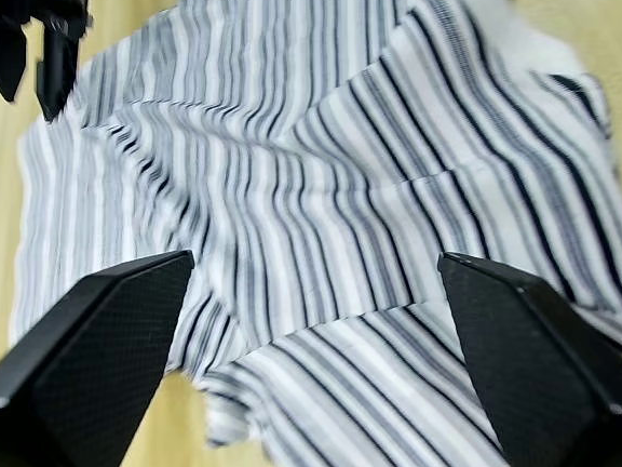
Pixel x=225, y=282 appears at a camera distance of 19cm.
Pixel x=353, y=405 appears at a camera distance of 14cm.
Pixel x=555, y=158 appears at a camera distance of 13cm.
Pixel x=95, y=390 appears at a camera distance of 6cm.
Pixel x=156, y=117 appears at a camera distance of 26cm.
Pixel x=382, y=354 appears at a camera distance of 14cm.
In camera coordinates, pixel x=181, y=137 has a depth of 24cm.
The real-world distance between pixel x=156, y=117 and pixel x=382, y=354 is approximately 24cm.
